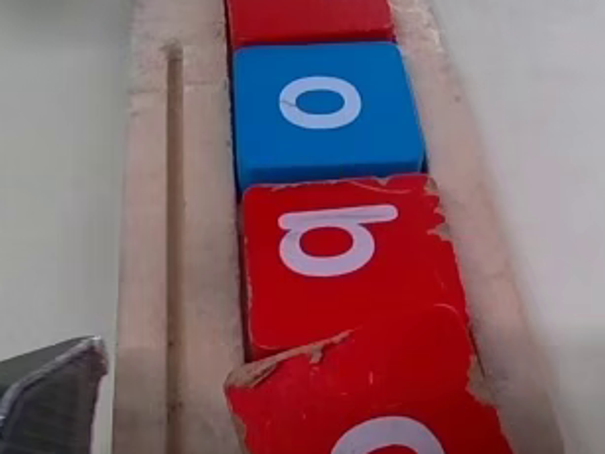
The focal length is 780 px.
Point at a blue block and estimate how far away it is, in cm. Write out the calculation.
Pixel: (322, 111)
Edge pixels: (235, 120), (413, 101)
Apparent size = sqrt((413 - 235)^2 + (120 - 101)^2) = 179 px
Physical size ≈ 3.1 cm
Distance = focal length * physical size / apparent size = 780 * 3.1 / 179 = 13.5 cm
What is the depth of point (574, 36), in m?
0.160
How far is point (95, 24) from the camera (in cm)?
15.9
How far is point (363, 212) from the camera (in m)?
0.118
